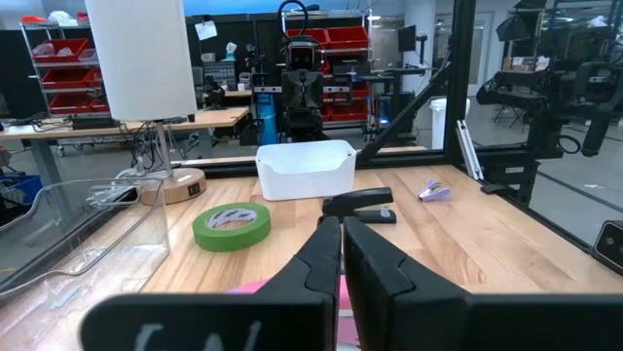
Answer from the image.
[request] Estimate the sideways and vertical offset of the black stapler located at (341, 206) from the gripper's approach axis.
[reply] It's 1.3in right and 6.5in down in the gripper's frame.
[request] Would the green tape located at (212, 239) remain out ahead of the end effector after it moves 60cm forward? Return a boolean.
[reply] False
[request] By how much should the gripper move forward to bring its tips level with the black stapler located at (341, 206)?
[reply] About 14.9in, forward only.
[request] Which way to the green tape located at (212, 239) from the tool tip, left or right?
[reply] The answer is left.
